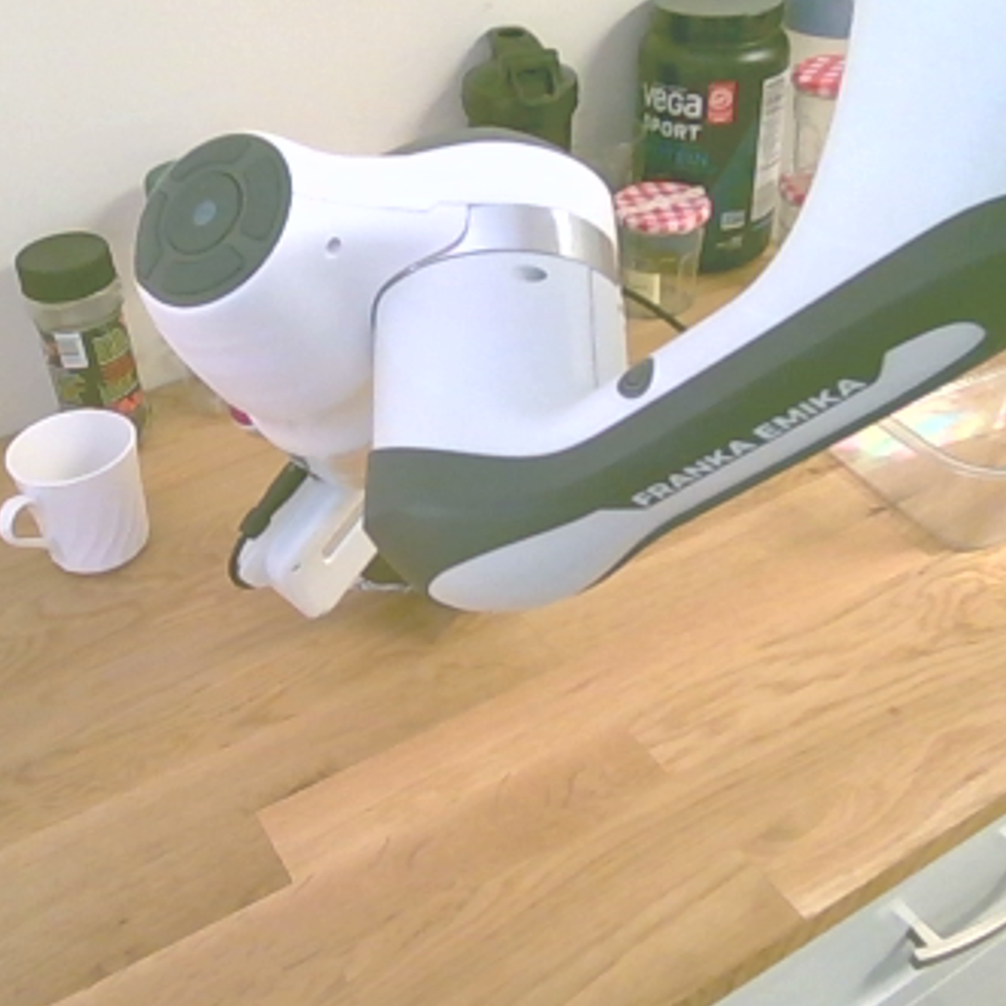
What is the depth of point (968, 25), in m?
0.277
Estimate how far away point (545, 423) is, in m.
0.382
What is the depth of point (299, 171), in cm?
41.3
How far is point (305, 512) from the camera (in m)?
0.567
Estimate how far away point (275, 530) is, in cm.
56.6
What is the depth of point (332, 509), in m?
0.569
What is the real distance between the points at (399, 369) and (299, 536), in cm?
16.3
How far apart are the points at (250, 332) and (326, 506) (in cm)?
16.0
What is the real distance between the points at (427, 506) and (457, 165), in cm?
13.0
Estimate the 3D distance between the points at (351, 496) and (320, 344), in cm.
14.7
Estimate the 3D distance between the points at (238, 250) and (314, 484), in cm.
18.3
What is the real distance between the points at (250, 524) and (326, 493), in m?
0.040
